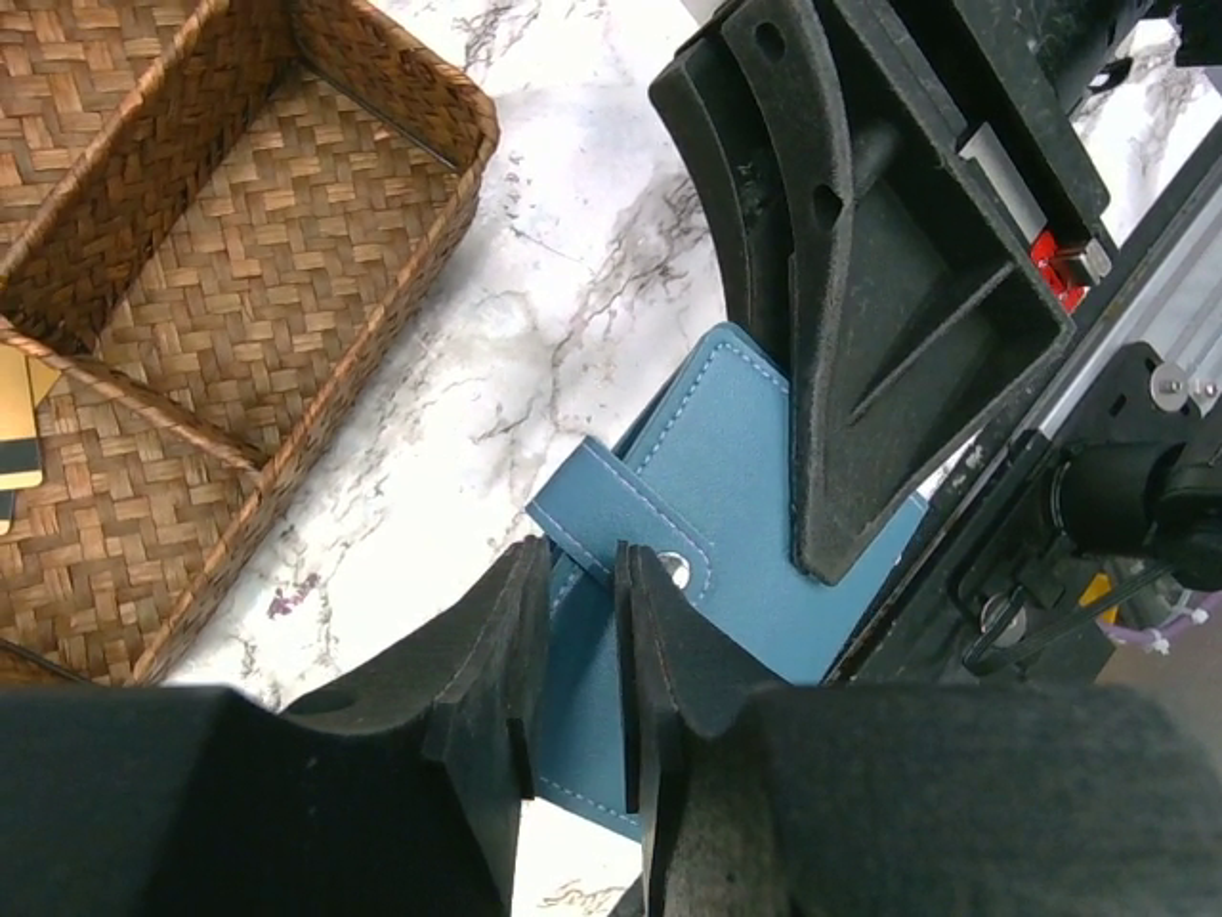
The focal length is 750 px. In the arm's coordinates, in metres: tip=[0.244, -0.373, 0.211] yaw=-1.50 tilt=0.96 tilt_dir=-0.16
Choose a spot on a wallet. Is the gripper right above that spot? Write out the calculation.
Wallet: pixel (694, 486)
Spot straight below the gripper: (582, 562)
Error right in the image ≈ 0.025 m
Error up in the image ≈ 0.015 m
Image right, in the arm's axes = (cos(yaw), sin(yaw)) = (cos(-1.50), sin(-1.50)) = (0.071, -0.997)
Image up, in the arm's axes = (-sin(yaw), cos(yaw)) = (0.997, 0.071)
Move = error right × image right + error up × image up = 0.025 × (0.071, -0.997) + 0.015 × (0.997, 0.071) = (0.017, -0.024) m
Target = tip + move = (0.244, -0.373) + (0.017, -0.024) = (0.261, -0.397) m
Length of the move = √(0.017² + (-0.024)²) = 0.029 m
Lined up (within 0.02 m)? 0.029 ≥ 0.02, so no
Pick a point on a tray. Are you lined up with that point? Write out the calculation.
Tray: pixel (231, 256)
Spot straight below the gripper: (582, 562)
Error right in the image ≈ -0.099 m
Error up in the image ≈ 0.113 m
Image right, in the arm's axes = (cos(yaw), sin(yaw)) = (cos(-1.50), sin(-1.50)) = (0.071, -0.997)
Image up, in the arm's axes = (-sin(yaw), cos(yaw)) = (0.997, 0.071)
Move = error right × image right + error up × image up = -0.099 × (0.071, -0.997) + 0.113 × (0.997, 0.071) = (0.106, 0.107) m
Target = tip + move = (0.244, -0.373) + (0.106, 0.107) = (0.350, -0.266) m
Length of the move = √(0.106² + 0.107²) = 0.151 m
Lined up (within 0.02 m)? 0.151 ≥ 0.02, so no
